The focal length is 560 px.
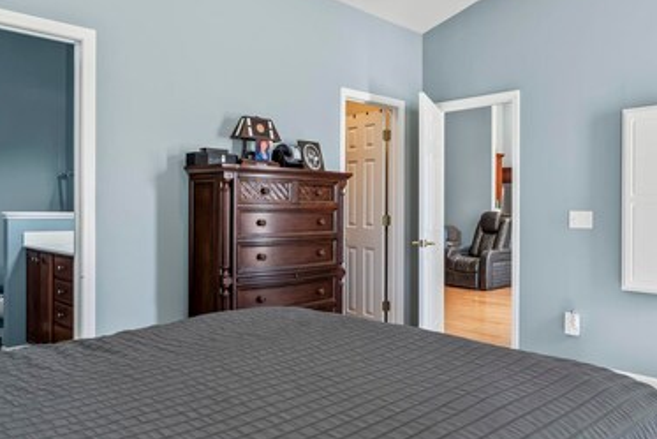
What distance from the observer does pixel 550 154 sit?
12.8ft

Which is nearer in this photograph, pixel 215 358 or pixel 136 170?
pixel 215 358

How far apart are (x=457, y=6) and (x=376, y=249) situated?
2.11m

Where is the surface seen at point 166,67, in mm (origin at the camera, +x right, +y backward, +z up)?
(-892, -3332, 855)

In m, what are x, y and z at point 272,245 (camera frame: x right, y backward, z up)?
(-0.31, -3.34, -0.15)

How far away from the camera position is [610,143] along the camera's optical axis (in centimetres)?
356

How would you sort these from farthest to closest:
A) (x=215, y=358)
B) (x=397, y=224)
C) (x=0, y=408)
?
(x=397, y=224)
(x=215, y=358)
(x=0, y=408)

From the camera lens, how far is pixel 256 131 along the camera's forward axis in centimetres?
359

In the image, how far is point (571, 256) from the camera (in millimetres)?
3787

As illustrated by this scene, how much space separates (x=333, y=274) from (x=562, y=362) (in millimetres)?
2371

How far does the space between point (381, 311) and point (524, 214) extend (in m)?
1.50

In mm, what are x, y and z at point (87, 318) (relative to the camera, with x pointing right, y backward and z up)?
(-1206, -3070, -503)

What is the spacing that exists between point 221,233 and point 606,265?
8.21 feet

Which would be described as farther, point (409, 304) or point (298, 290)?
point (409, 304)

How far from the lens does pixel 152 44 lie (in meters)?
3.28

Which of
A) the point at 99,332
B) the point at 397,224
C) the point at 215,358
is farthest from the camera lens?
the point at 397,224

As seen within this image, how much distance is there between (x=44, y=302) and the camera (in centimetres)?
401

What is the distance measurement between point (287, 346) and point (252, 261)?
168cm

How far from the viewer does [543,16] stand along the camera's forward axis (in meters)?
3.93

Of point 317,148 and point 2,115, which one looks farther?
point 2,115

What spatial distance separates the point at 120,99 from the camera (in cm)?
317

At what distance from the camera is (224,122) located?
3591 mm

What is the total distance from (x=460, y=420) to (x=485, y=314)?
5.06 m
